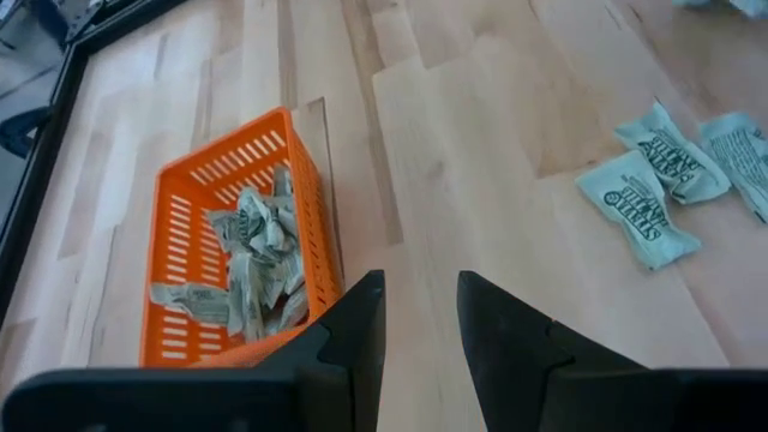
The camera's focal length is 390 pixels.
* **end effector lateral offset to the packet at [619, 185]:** 113mm to the right
